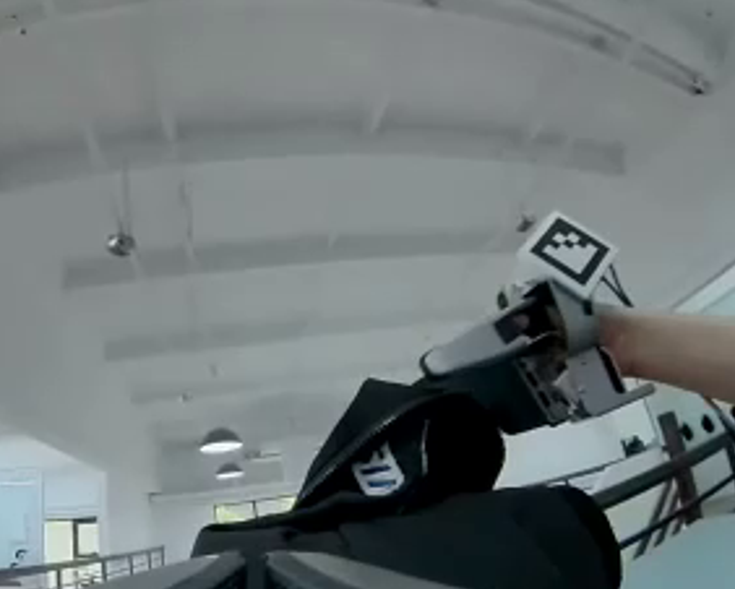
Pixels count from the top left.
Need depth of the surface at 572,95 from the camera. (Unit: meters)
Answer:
Roughly 3.11 m.
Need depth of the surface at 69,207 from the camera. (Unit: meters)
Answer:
Roughly 2.45 m.
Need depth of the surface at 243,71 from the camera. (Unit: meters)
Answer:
Roughly 2.21 m.
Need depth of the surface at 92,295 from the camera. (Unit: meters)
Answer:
Roughly 3.34 m.
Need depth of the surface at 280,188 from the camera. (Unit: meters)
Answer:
Roughly 3.15 m.
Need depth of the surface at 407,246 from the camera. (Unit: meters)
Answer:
Roughly 4.25 m.
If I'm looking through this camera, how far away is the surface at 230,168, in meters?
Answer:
Roughly 2.79 m.
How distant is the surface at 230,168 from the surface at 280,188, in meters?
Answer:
Roughly 0.47 m.
